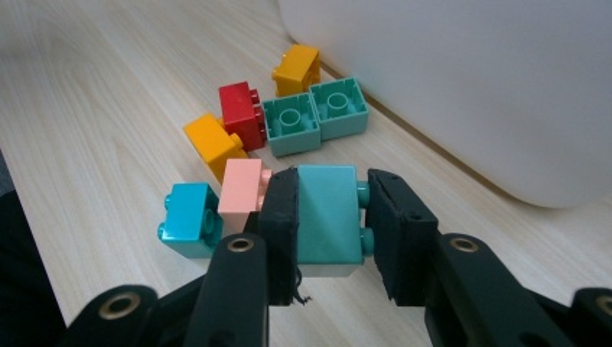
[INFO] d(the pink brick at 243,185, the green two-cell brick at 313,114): 6 cm.
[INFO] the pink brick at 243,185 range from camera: 16 cm.
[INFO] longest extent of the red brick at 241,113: 4 cm.
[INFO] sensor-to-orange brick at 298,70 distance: 20 cm.
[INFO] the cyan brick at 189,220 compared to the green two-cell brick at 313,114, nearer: The cyan brick.
